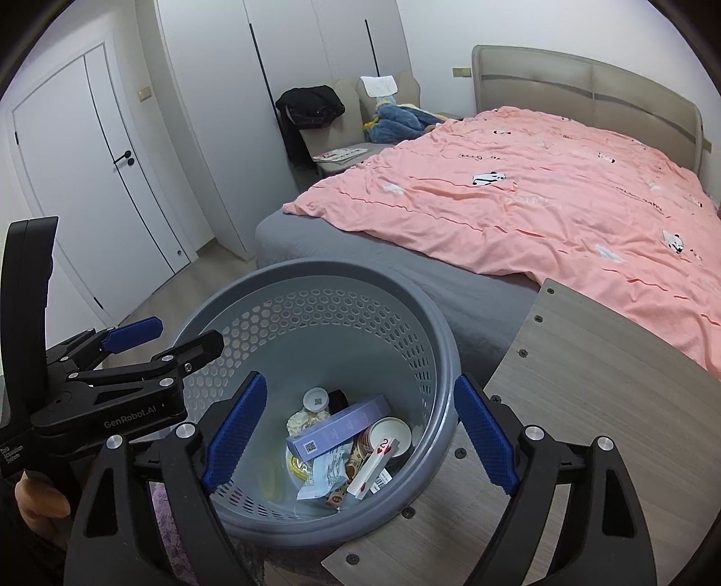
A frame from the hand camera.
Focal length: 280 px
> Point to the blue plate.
no blue plate in this image
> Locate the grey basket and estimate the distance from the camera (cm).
(433, 343), 20.1 cm
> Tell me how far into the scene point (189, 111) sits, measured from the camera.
94.9 cm
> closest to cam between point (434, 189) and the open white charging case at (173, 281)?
open white charging case not found
